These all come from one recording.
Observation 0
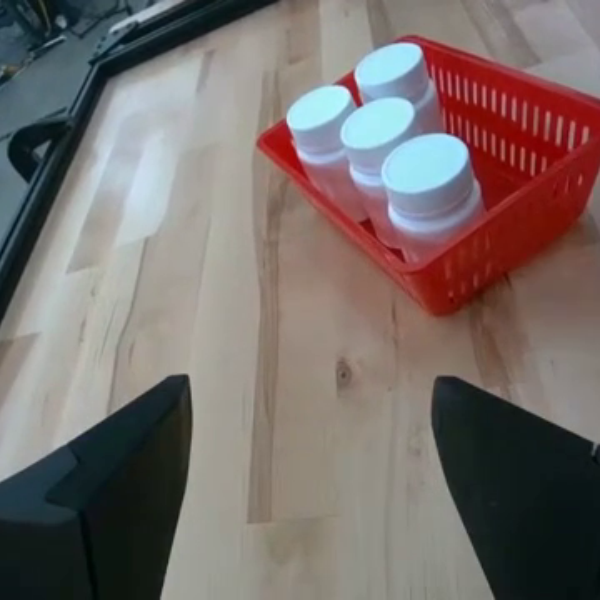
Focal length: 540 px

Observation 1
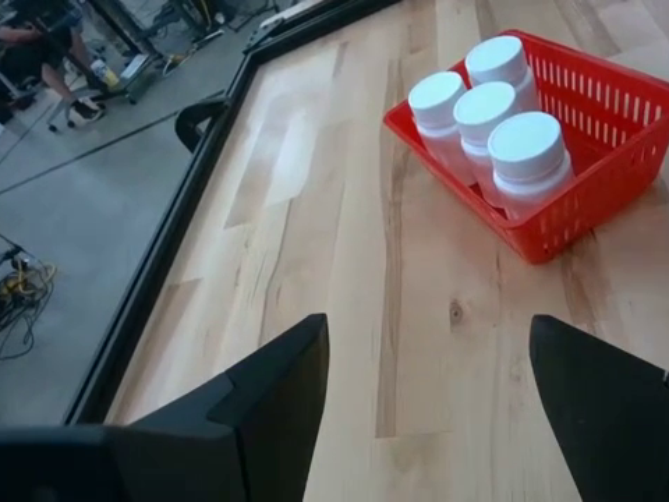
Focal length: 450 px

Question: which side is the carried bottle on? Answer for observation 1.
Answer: Right

